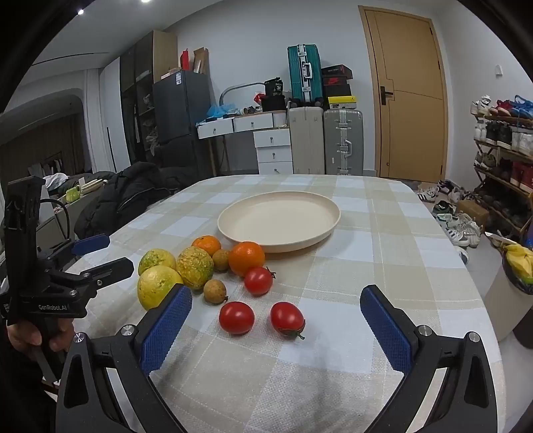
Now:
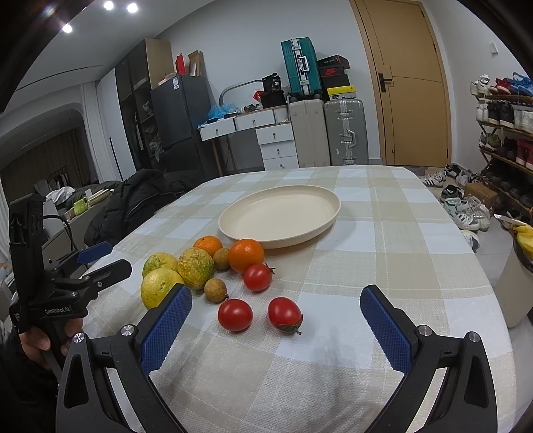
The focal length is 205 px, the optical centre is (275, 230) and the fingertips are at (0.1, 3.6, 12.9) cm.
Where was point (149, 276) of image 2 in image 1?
[147, 273]
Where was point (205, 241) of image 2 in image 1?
[204, 240]
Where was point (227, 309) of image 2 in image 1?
[229, 311]
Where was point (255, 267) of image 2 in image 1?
[256, 270]
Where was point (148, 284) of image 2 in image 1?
[147, 281]
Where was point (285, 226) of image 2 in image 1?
[286, 231]
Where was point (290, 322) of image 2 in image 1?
[293, 326]
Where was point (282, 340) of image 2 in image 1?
[284, 344]
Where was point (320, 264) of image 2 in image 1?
[320, 271]
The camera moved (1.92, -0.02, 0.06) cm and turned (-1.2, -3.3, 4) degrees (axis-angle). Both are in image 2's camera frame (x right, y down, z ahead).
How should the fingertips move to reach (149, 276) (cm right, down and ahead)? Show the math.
Match in image 1: (147, 273)
Lens distortion: too large to triangulate
Estimated depth: about 18.2 cm
Right of the camera: about -13.4 cm
Down from the camera: about 4.9 cm
Offset = (right, down, depth) - fingertips = (-13.4, 4.9, 18.2) - (0.1, 3.6, 12.9) = (-13.5, 1.3, 5.3) cm
If I closed now, would that point be between the fingertips? no
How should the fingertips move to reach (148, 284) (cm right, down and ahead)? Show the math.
Match in image 1: (147, 281)
Lens distortion: too large to triangulate
Estimated depth: about 17.5 cm
Right of the camera: about -13.0 cm
Down from the camera: about 5.5 cm
Offset = (right, down, depth) - fingertips = (-13.0, 5.5, 17.5) - (0.1, 3.6, 12.9) = (-13.1, 1.9, 4.6) cm
If I closed now, would that point be between the fingertips? no
